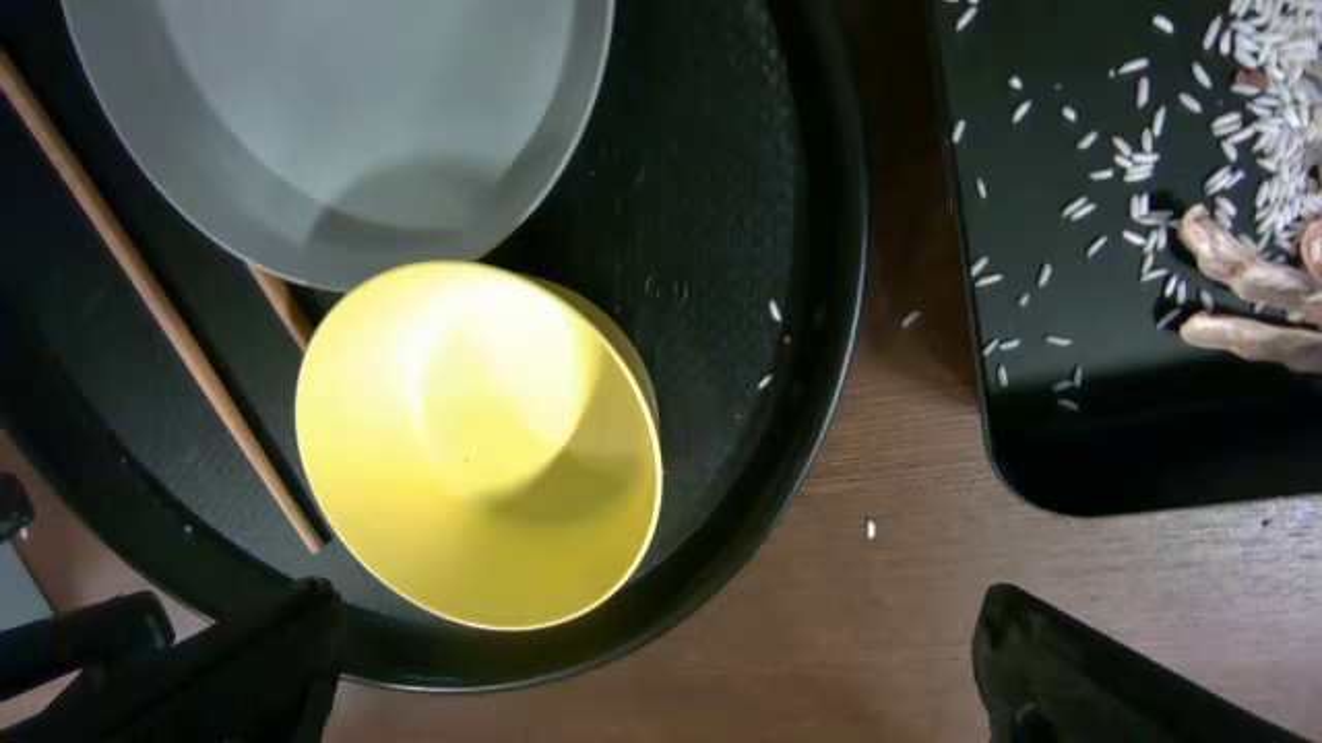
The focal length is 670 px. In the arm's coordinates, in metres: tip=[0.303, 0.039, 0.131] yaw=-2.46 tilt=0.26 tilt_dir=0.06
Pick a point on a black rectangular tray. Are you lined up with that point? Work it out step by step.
Black rectangular tray: pixel (1190, 432)
Spot straight below the gripper: (743, 366)
Offset right in the image ≈ 0.131 m
Offset up in the image ≈ -0.010 m
Image right, in the arm's axes = (cos(yaw), sin(yaw)) = (cos(-2.46), sin(-2.46)) = (-0.777, -0.630)
Image up, in the arm's axes = (-sin(yaw), cos(yaw)) = (0.630, -0.777)
Move = offset right × image right + offset up × image up = 0.131 × (-0.777, -0.630) + (-0.010) × (0.630, -0.777) = (-0.108, -0.075) m
Goal = tip + move = (0.303, 0.039) + (-0.108, -0.075) = (0.195, -0.036) m
Distance to move = √((-0.108)² + (-0.075)²) = 0.131 m
Lined up (within 0.02 m)? 0.131 ≥ 0.02, so no
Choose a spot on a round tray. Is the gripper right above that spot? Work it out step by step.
Round tray: pixel (699, 219)
Spot straight below the gripper: (743, 366)
Offset right in the image ≈ -0.016 m
Offset up in the image ≈ 0.047 m
Image right, in the arm's axes = (cos(yaw), sin(yaw)) = (cos(-2.46), sin(-2.46)) = (-0.777, -0.630)
Image up, in the arm's axes = (-sin(yaw), cos(yaw)) = (0.630, -0.777)
Move = offset right × image right + offset up × image up = -0.016 × (-0.777, -0.630) + 0.047 × (0.630, -0.777) = (0.042, -0.026) m
Goal = tip + move = (0.303, 0.039) + (0.042, -0.026) = (0.345, 0.013) m
Distance to move = √(0.042² + (-0.026)²) = 0.049 m
Lined up (within 0.02 m)? 0.049 ≥ 0.02, so no
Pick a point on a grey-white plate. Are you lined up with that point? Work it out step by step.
Grey-white plate: pixel (352, 131)
Spot straight below the gripper: (743, 366)
Offset right in the image ≈ -0.136 m
Offset up in the image ≈ 0.075 m
Image right, in the arm's axes = (cos(yaw), sin(yaw)) = (cos(-2.46), sin(-2.46)) = (-0.777, -0.630)
Image up, in the arm's axes = (-sin(yaw), cos(yaw)) = (0.630, -0.777)
Move = offset right × image right + offset up × image up = -0.136 × (-0.777, -0.630) + 0.075 × (0.630, -0.777) = (0.153, 0.027) m
Goal = tip + move = (0.303, 0.039) + (0.153, 0.027) = (0.456, 0.066) m
Distance to move = √(0.153² + 0.027²) = 0.155 m
Lined up (within 0.02 m)? 0.155 ≥ 0.02, so no
